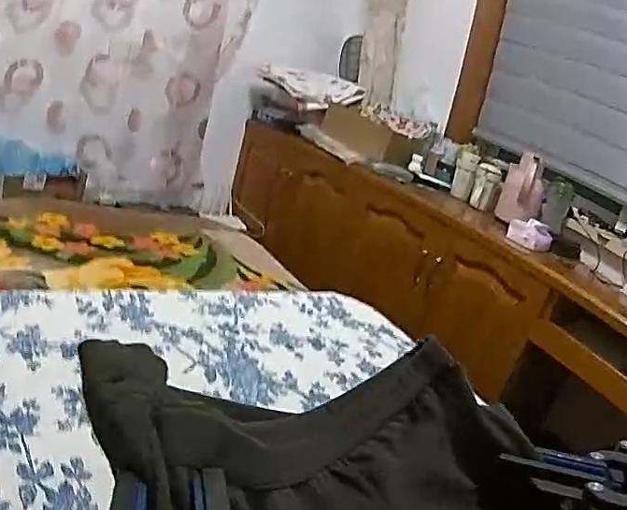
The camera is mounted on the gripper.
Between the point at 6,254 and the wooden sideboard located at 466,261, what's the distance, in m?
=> 1.17
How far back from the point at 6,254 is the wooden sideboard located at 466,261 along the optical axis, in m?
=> 0.51
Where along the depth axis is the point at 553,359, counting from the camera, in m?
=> 1.47
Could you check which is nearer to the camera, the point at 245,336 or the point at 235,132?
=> point at 245,336
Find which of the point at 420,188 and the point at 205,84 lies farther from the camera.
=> point at 205,84
